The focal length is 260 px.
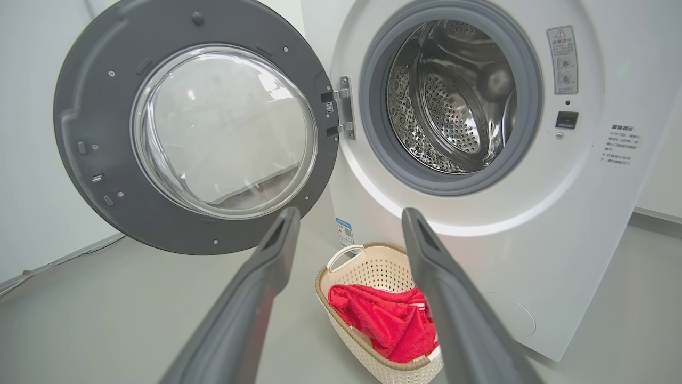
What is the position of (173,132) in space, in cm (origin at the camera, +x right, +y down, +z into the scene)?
(-25.5, -12.6, 39.6)

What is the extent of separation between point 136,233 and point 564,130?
66.7cm

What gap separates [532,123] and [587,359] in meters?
0.504

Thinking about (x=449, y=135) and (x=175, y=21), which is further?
(x=449, y=135)

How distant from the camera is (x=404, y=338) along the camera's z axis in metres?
0.527

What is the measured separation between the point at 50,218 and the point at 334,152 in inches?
43.88

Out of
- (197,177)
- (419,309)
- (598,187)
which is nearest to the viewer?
(598,187)

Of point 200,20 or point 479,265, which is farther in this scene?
point 479,265

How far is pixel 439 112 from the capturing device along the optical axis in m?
0.503

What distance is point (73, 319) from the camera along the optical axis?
30.16 inches

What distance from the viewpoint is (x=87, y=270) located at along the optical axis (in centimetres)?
99.8

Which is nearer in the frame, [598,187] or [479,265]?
[598,187]

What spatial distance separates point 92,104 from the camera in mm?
343

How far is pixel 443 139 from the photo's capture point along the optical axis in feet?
1.674

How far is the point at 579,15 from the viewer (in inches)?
10.99

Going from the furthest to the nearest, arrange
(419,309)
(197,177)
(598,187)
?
(419,309)
(197,177)
(598,187)

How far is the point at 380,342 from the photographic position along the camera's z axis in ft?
1.713

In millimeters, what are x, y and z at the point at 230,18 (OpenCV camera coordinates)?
(-169, -303, 395)

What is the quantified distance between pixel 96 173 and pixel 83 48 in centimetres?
16.6

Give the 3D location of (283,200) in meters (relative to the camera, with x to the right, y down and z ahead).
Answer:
(-0.117, -0.027, 0.545)

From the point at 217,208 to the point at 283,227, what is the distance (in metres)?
0.414

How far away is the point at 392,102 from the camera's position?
543 mm

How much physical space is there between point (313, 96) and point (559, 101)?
1.333 feet
